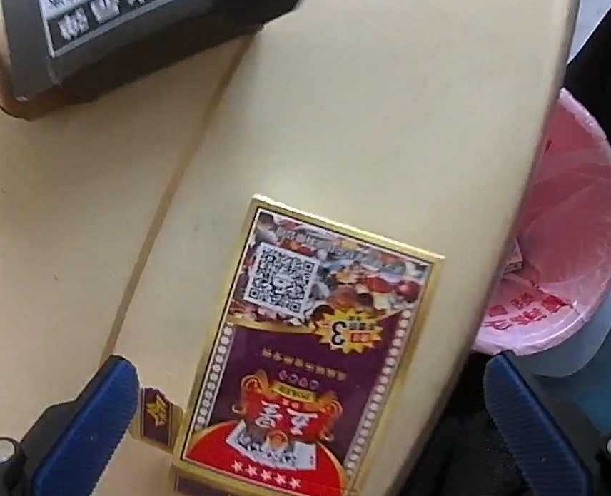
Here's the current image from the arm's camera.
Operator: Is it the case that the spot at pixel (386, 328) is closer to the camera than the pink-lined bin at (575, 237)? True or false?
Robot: true
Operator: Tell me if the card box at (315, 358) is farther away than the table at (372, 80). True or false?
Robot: false
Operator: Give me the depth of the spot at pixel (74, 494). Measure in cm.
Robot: approx. 7.3 cm
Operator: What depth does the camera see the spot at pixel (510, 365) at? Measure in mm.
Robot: approx. 99 mm
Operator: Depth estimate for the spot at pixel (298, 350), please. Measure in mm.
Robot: approx. 121 mm
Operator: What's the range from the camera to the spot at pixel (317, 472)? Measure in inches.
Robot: approx. 4.7 in
